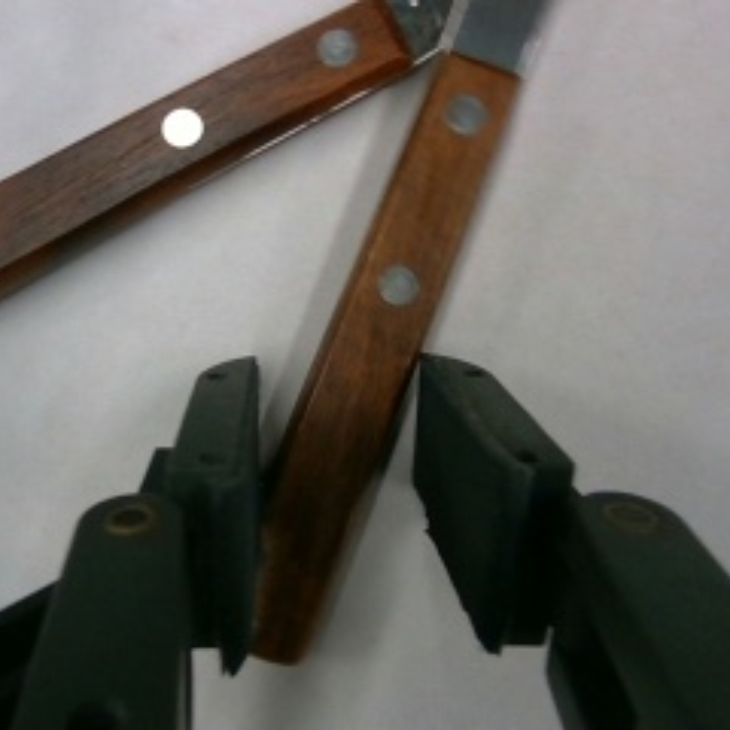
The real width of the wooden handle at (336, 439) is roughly 1.2 cm.
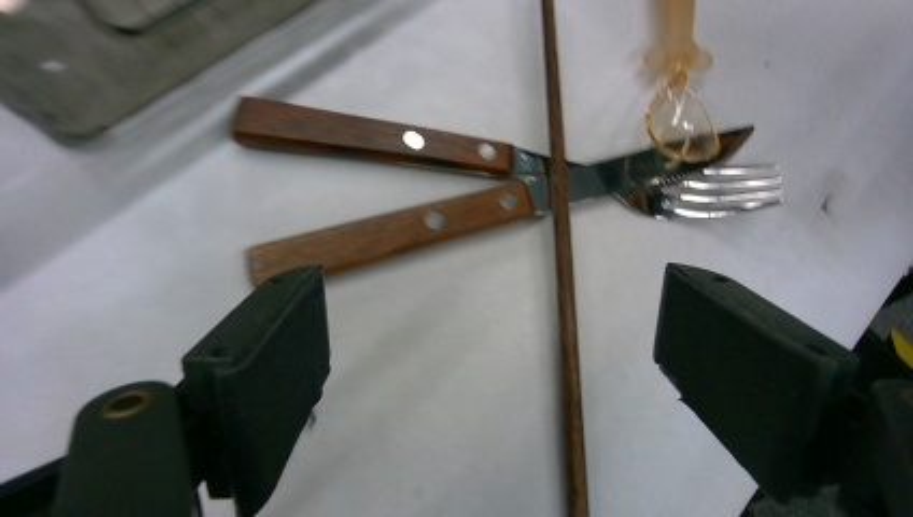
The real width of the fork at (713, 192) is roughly 1.8 cm.
